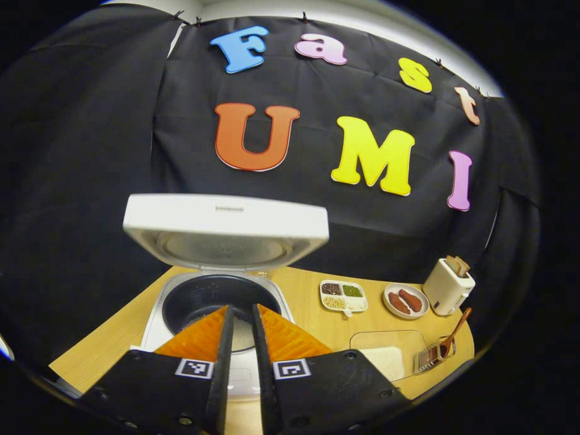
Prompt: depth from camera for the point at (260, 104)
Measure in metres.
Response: About 0.719 m from the camera.

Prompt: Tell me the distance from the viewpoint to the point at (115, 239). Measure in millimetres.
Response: It's 591 mm away.

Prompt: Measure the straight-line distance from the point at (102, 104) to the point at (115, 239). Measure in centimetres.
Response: About 63.2 cm.

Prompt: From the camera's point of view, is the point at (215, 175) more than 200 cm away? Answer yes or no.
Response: No

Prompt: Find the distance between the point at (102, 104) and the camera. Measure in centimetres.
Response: Looks like 36.5 cm.

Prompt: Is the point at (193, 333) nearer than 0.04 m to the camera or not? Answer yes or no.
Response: No

